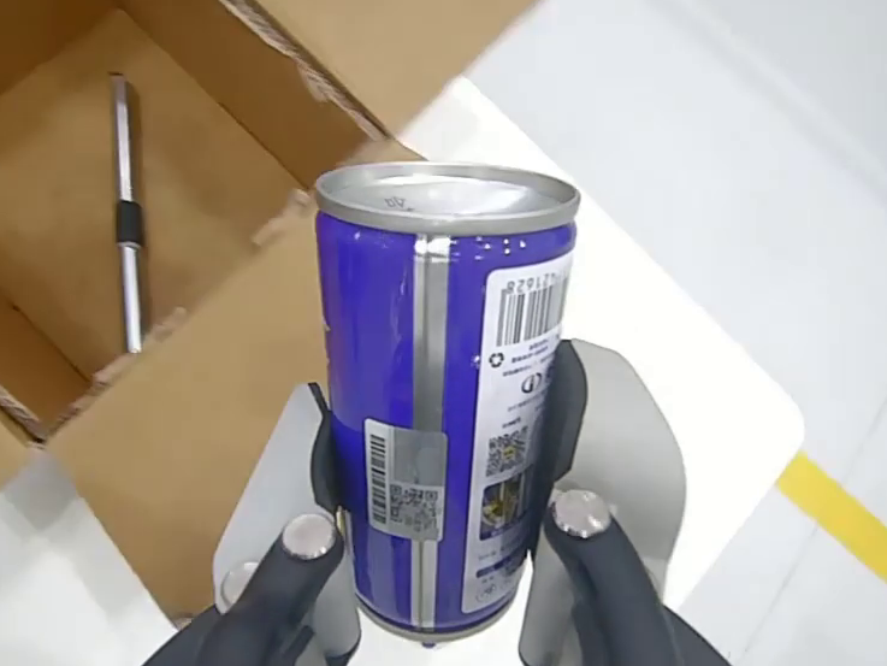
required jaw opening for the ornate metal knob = Not in view
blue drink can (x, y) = (444, 398)
